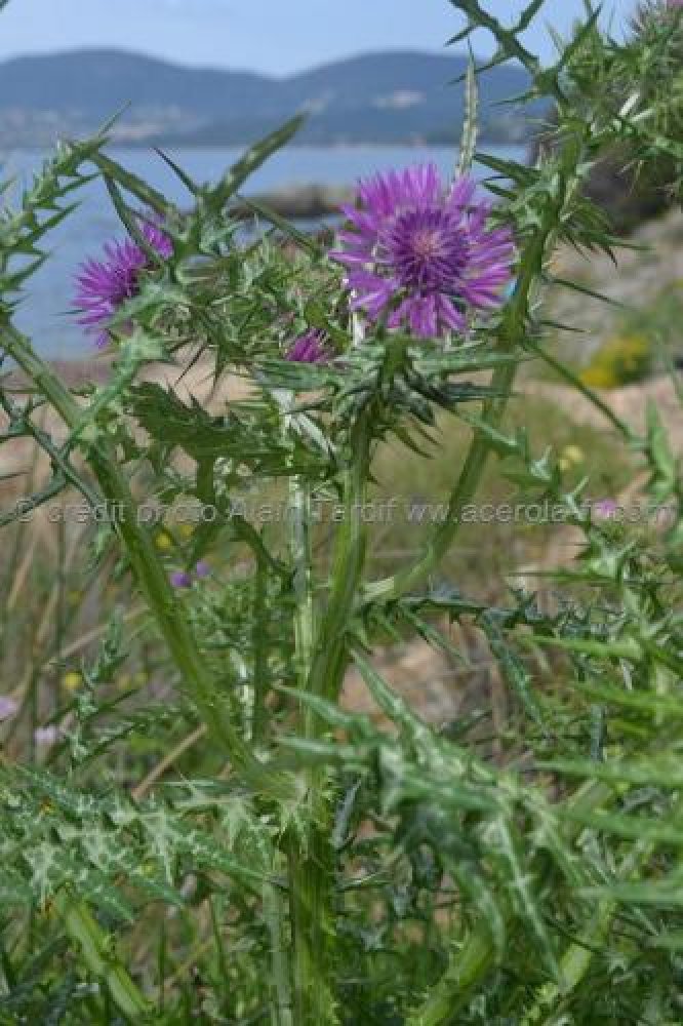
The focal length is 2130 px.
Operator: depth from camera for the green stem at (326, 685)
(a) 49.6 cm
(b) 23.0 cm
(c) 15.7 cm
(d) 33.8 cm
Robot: a
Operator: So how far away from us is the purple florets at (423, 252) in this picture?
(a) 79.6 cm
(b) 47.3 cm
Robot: b
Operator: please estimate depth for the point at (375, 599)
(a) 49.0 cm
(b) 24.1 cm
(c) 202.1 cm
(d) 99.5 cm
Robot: a
